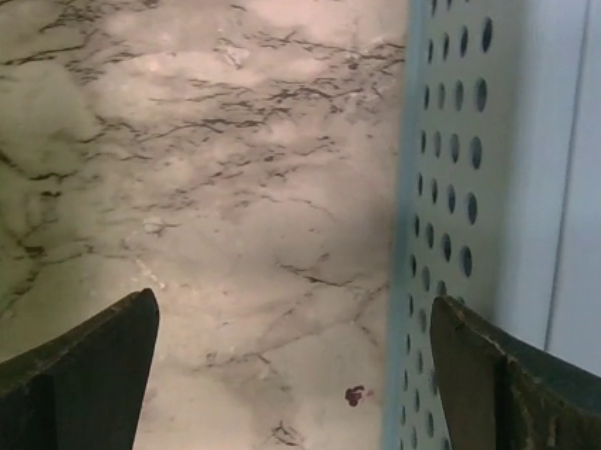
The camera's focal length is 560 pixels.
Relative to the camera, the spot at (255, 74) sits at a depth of 20 centimetres.
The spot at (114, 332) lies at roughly 12 centimetres from the camera.
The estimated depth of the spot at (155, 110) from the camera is 20 centimetres.
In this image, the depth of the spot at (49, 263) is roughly 21 centimetres.
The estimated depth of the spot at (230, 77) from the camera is 20 centimetres.
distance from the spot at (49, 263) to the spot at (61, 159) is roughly 4 centimetres
